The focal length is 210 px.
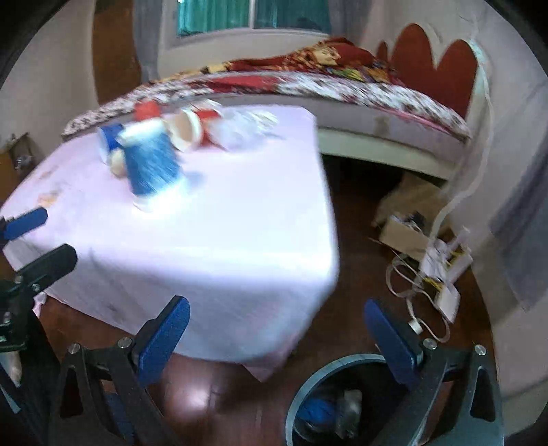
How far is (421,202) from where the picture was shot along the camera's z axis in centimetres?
79.0

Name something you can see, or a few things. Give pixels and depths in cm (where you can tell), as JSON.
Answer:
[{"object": "white cable", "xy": [421, 308]}, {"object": "grey bin", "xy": [342, 398], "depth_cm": 36.4}, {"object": "red-and-white cup", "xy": [191, 128], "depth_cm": 27.6}]

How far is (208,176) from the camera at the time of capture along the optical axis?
24.4 cm

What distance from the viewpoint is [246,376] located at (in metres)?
0.45

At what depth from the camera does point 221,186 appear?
0.747ft

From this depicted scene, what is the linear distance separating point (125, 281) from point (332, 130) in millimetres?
689

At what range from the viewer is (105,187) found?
0.24m

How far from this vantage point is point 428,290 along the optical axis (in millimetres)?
605

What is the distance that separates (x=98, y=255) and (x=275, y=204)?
20.3 centimetres

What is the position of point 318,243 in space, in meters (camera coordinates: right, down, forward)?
(0.034, 0.005, 0.168)

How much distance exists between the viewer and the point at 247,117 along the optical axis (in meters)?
0.27

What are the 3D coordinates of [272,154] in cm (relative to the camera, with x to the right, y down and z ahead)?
(-0.5, -11.7, 28.3)

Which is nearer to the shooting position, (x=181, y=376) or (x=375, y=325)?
(x=375, y=325)

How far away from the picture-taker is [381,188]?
103.4 centimetres

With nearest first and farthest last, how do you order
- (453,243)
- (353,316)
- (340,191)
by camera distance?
1. (353,316)
2. (453,243)
3. (340,191)

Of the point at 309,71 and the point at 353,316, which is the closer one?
the point at 353,316

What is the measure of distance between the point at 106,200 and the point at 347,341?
62.8 cm

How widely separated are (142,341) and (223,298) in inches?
4.66
